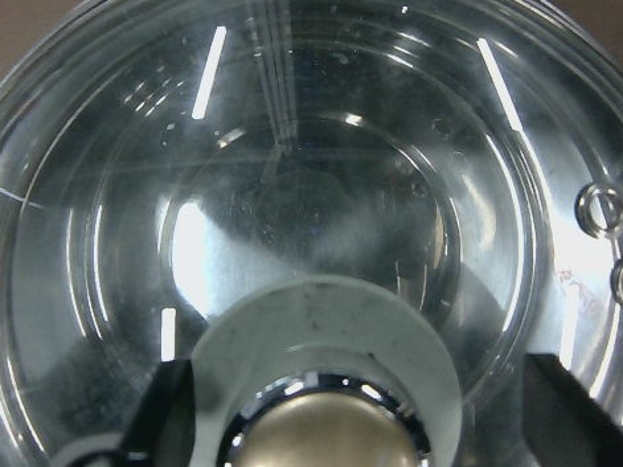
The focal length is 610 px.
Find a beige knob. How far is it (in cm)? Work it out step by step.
Pixel: (326, 430)
Edge pixels: (248, 431), (406, 431)
Size in the image = 406 - 248 = 158 px
True size ≈ 3.2 cm
Depth = focal length · true size / size in the image = 610 · 3.2 / 158 = 12.4 cm
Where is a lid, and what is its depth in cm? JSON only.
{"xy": [294, 101], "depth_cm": 22.4}
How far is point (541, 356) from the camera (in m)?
0.144
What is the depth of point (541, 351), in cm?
22.7
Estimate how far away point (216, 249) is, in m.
0.240
